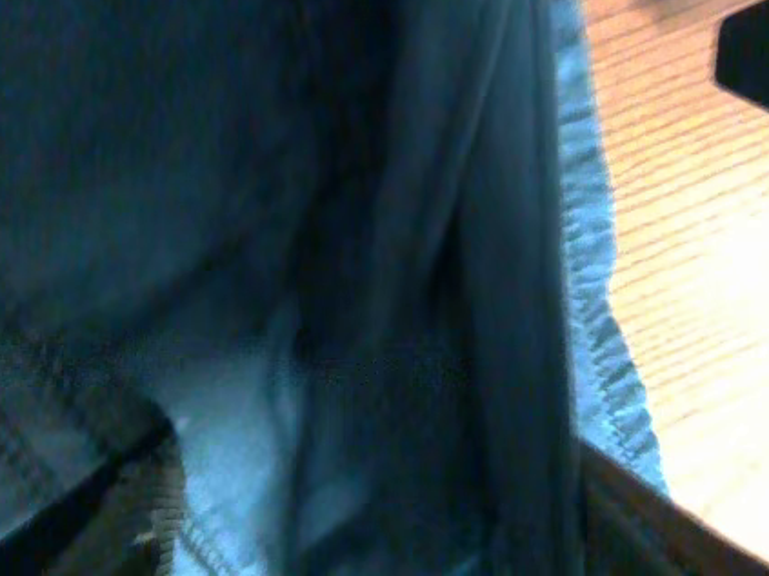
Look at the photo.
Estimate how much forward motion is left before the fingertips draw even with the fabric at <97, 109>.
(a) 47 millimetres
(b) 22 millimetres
(a)
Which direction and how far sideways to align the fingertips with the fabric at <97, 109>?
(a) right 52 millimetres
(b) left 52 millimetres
(b)
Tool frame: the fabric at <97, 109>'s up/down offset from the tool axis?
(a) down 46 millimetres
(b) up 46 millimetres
(b)
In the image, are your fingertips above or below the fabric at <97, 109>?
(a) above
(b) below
(b)
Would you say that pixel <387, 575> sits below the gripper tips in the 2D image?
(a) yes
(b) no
(a)
